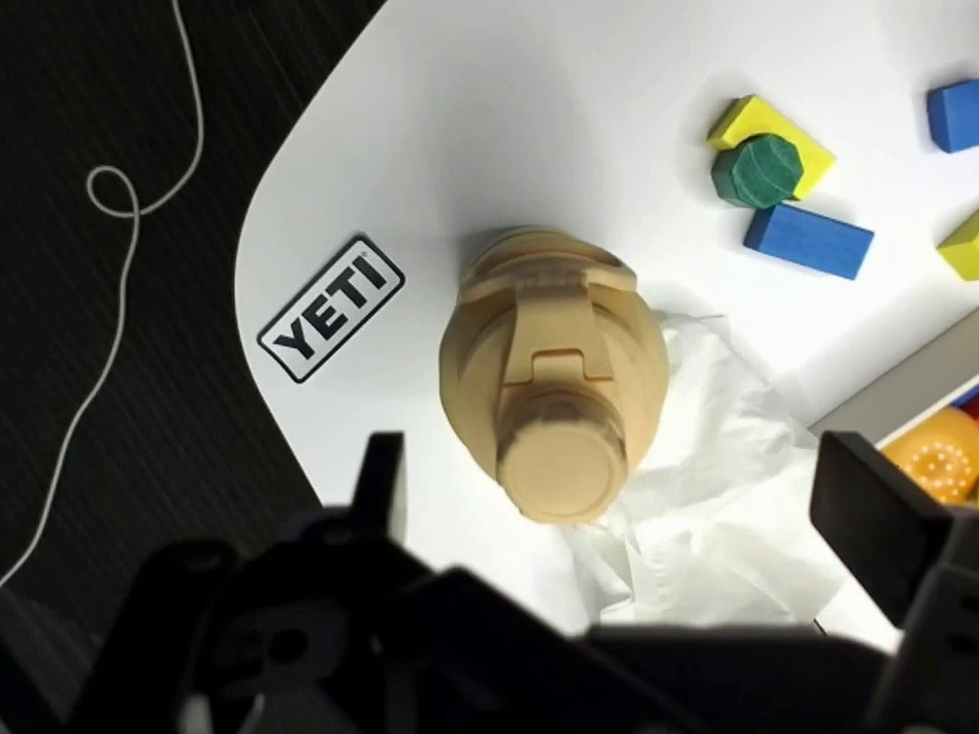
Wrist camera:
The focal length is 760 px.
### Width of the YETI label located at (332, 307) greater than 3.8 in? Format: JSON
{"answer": false}

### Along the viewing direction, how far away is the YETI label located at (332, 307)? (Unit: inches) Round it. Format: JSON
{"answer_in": 19}

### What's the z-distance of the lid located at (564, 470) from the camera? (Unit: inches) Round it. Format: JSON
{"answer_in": 9}

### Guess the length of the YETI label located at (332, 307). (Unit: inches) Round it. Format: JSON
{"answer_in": 4}

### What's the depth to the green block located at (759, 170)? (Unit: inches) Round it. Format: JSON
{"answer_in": 16}

